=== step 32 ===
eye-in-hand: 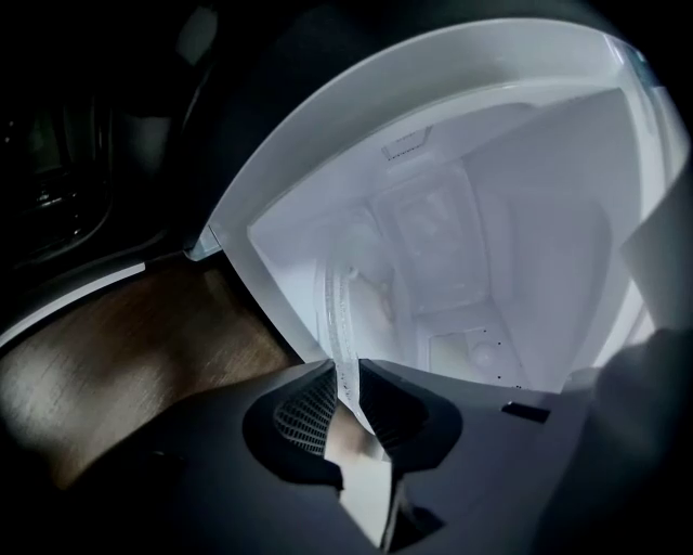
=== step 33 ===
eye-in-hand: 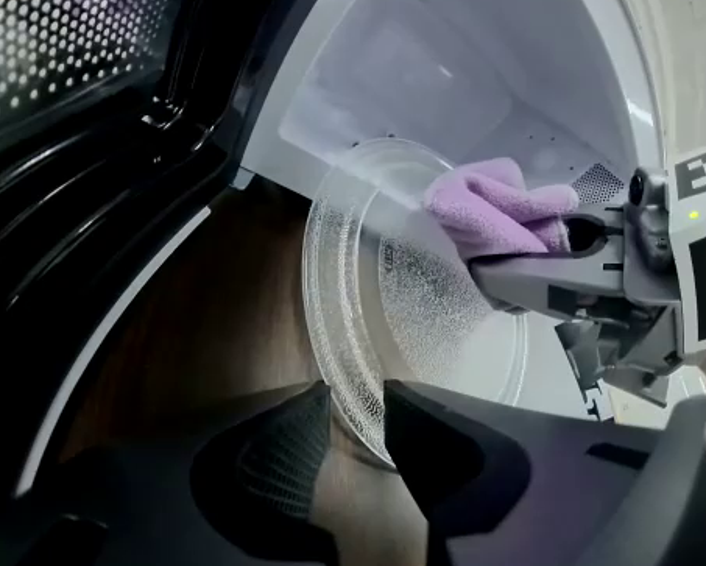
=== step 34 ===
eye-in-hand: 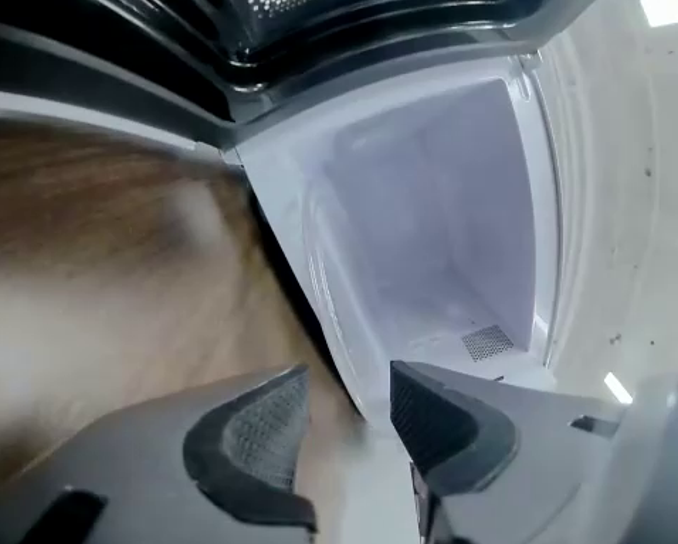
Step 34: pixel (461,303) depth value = 12.5 inches
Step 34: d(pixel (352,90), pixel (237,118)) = 2.7 inches
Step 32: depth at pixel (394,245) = 12.4 inches
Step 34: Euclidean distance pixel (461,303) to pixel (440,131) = 10.4 inches
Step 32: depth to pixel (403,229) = 11.7 inches
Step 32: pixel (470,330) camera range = 9.7 inches
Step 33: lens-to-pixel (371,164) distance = 5.8 inches
